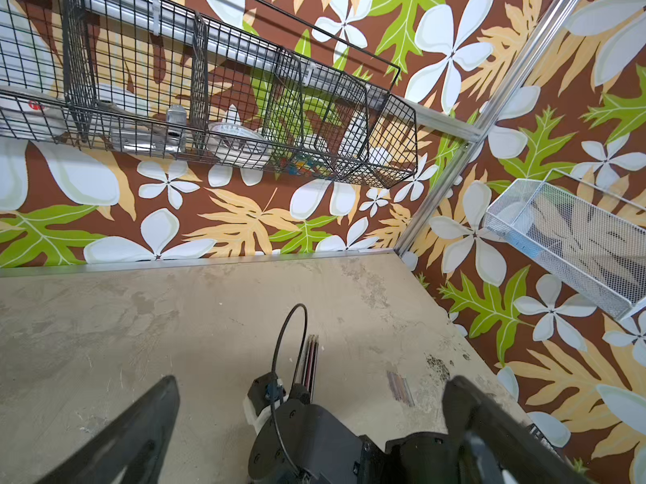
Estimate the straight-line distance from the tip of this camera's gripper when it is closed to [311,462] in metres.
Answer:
0.114

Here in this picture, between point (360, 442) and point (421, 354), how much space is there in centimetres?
46.6

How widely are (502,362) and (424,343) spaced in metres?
0.239

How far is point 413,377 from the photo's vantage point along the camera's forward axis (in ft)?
1.853

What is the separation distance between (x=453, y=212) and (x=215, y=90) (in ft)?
2.288

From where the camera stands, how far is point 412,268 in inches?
37.04

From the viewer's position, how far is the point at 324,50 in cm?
43.8

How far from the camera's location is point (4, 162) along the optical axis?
349 mm

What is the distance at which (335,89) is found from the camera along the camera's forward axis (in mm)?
454

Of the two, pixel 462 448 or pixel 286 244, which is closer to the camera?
pixel 462 448

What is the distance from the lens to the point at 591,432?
1.892 ft

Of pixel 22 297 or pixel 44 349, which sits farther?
pixel 22 297

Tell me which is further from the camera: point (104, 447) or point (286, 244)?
point (286, 244)

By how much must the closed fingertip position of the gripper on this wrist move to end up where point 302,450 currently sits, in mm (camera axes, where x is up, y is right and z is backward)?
(-78, -10, -82)

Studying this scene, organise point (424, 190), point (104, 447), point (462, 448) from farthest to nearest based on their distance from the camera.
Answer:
1. point (424, 190)
2. point (462, 448)
3. point (104, 447)

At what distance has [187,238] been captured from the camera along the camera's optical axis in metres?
0.556

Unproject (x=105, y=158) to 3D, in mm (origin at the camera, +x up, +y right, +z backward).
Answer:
(119, -331, -399)

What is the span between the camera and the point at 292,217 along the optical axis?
0.651 m

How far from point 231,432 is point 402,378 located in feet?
1.096

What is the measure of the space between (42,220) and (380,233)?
0.769m

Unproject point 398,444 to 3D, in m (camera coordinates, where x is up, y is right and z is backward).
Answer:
(-0.149, 0.059, -0.216)

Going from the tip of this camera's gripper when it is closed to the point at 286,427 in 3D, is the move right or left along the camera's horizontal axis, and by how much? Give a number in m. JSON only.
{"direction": "left", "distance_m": 0.024}

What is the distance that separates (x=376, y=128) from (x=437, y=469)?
54.9 centimetres

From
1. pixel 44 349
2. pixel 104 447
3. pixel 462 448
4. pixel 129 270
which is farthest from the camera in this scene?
pixel 129 270

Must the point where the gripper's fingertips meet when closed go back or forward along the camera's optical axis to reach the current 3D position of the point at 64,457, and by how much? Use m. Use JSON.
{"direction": "forward", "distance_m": 0.200}

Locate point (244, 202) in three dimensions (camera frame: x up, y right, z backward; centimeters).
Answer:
(7.7, -16.6, -56.4)

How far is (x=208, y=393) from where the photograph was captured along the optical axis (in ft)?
1.305
